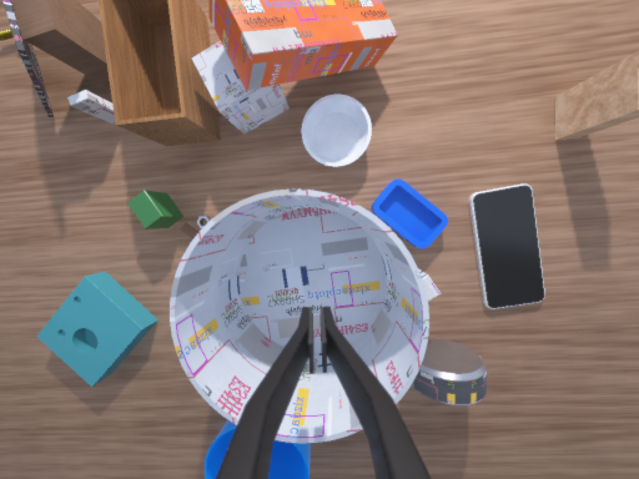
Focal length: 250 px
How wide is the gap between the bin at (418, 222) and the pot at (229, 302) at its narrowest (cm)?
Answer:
2
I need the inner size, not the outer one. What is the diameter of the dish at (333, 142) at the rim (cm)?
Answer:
8
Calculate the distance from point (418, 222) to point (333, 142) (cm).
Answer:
15
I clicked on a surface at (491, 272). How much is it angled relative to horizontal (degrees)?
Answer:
0
